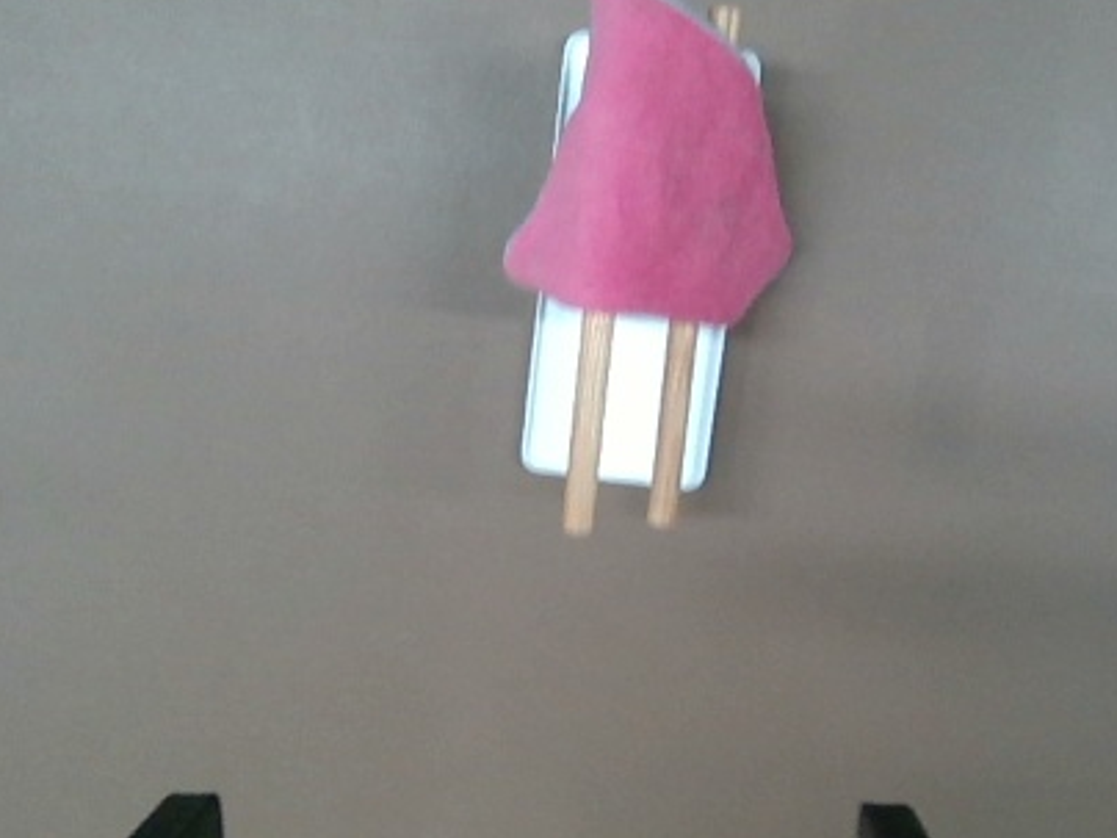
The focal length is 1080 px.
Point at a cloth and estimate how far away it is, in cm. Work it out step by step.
Location: (653, 217)
Edge pixels: (628, 312), (718, 30)
Apparent size = √((718 - 628)² + (312 - 30)²) = 296 px
Physical size ≈ 13.0 cm
Distance = focal length × physical size / apparent size = 1080 × 13.0 / 296 = 47.4 cm
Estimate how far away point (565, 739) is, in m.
0.654
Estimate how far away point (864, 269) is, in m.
0.598
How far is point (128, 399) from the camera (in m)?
0.621
